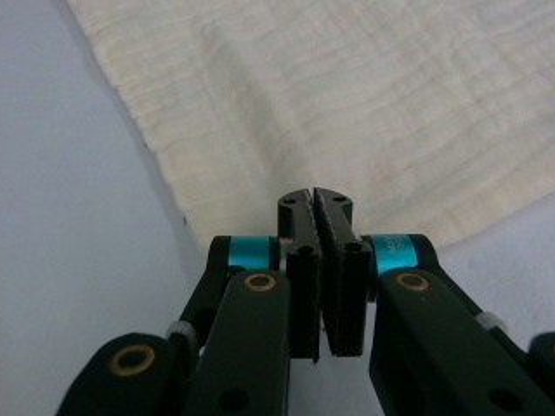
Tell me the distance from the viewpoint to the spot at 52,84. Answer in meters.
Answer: Roughly 0.170 meters
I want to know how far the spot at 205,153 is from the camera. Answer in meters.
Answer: Roughly 0.160 meters
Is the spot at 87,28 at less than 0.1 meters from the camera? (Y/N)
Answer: N
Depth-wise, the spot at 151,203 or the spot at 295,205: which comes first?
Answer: The spot at 295,205
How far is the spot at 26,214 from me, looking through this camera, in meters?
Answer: Roughly 0.152 meters
